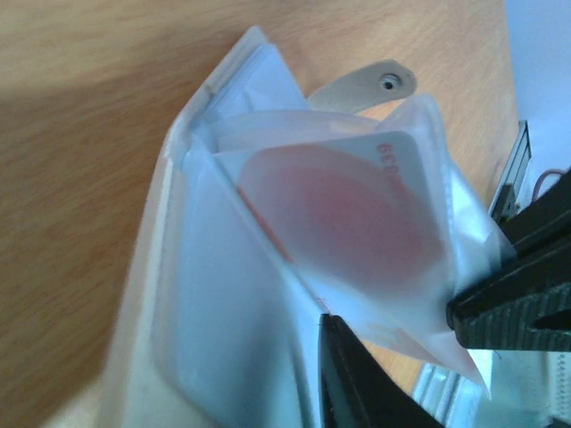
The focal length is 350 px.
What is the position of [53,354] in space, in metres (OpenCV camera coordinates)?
(-0.060, 0.038, 0.091)

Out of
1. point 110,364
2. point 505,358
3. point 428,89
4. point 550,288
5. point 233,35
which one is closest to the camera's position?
point 550,288

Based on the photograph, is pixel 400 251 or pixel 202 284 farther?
pixel 202 284

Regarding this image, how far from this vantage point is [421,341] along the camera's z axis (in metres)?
0.097

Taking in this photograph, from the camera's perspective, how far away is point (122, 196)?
0.343 feet

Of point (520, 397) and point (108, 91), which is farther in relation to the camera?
point (520, 397)

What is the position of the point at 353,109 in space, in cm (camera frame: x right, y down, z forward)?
(3.2, -4.6, 15.7)

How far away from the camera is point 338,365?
0.065 m

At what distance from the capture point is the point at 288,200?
97mm

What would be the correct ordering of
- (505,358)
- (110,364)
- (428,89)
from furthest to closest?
1. (505,358)
2. (428,89)
3. (110,364)

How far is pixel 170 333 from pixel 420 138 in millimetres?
87

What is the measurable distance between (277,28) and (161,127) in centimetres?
7.7

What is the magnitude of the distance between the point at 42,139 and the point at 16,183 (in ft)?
0.042

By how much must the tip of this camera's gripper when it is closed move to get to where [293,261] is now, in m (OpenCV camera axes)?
(0.003, -0.017, 0.023)

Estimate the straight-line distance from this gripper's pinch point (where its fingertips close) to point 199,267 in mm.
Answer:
36

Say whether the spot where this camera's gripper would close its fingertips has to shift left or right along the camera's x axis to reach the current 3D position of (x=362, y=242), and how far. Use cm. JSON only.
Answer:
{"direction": "right", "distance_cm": 1.9}

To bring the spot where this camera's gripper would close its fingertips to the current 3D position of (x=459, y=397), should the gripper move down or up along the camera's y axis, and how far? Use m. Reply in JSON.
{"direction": "down", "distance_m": 0.137}

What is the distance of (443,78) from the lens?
313 mm

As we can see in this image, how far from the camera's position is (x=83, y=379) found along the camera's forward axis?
9.6 centimetres

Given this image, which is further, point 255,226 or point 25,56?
point 255,226

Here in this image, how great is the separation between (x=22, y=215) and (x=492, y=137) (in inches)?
19.59

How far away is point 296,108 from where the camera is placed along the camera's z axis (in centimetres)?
15.6

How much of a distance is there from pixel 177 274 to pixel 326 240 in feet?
0.155

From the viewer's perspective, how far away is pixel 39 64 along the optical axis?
0.089 metres

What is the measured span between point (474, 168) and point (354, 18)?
0.831ft

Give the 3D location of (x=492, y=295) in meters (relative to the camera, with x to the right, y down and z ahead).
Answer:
(0.044, 0.018, 0.073)

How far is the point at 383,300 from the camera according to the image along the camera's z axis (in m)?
0.095
